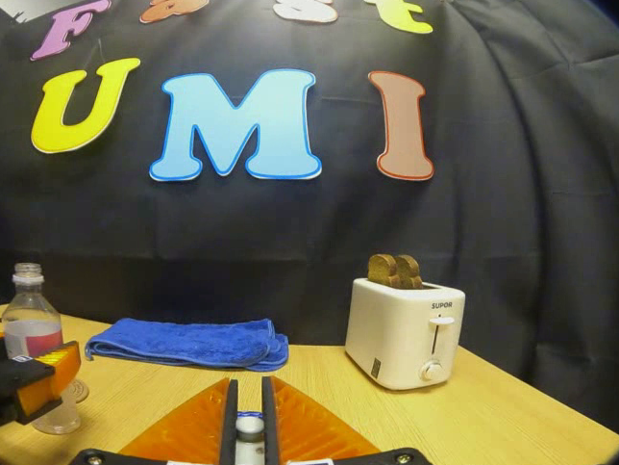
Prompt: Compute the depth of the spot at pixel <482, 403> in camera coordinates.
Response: 11.8 inches.

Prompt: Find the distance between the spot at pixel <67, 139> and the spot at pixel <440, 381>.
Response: 35.7 inches.

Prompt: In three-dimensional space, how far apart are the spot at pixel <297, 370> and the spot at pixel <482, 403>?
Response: 11.6 inches.

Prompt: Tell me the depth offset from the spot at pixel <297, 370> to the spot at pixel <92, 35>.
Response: 5.3 inches.

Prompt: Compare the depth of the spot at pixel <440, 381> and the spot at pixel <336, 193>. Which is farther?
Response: The spot at pixel <336, 193>.

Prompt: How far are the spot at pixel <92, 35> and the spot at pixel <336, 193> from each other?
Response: 35.9 inches.

